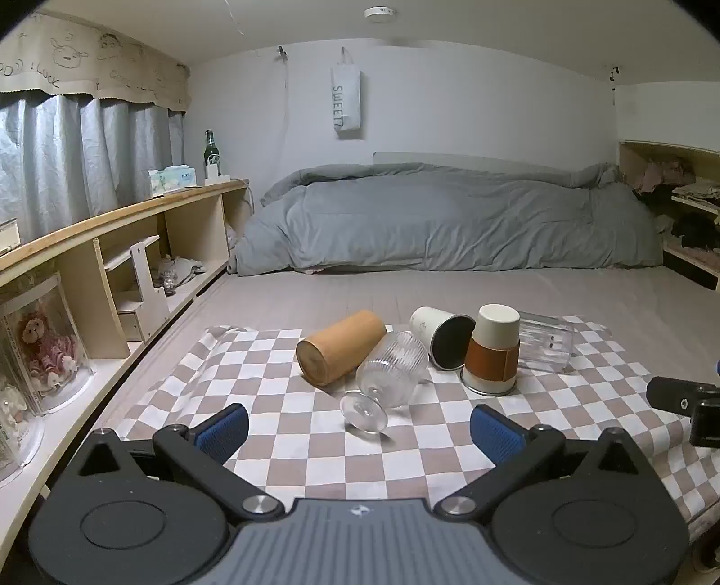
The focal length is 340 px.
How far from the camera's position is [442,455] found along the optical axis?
1.118ft

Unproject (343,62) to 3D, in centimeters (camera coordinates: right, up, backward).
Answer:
(-8.0, 115.7, -113.8)

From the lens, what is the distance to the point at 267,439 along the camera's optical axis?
36.9 centimetres

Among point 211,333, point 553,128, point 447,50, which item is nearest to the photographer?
point 211,333

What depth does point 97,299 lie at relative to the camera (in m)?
0.501

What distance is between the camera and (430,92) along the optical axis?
1.213 meters

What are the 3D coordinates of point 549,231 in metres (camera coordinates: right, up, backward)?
(0.739, 0.380, -1.144)

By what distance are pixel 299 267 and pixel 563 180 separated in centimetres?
131.8

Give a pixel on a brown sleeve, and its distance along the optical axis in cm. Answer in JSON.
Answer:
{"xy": [493, 356], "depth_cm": 40.8}

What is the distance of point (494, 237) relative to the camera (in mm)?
1140

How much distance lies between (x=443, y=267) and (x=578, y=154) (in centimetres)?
110.4

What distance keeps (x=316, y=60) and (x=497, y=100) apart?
84.6 cm

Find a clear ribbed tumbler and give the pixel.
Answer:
[545, 342]

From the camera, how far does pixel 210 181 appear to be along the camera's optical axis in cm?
113.8

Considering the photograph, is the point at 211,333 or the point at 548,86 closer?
the point at 211,333

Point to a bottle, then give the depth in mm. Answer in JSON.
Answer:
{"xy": [212, 153], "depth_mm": 1240}

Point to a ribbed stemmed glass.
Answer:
(387,374)

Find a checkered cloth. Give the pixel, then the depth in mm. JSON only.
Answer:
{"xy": [315, 432], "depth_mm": 382}

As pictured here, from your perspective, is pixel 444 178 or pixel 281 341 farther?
pixel 444 178

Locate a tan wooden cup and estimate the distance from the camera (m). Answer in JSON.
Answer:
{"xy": [340, 347], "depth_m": 0.448}

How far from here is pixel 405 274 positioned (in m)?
1.113

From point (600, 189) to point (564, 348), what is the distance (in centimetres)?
147.2

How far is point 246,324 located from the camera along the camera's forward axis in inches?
30.57
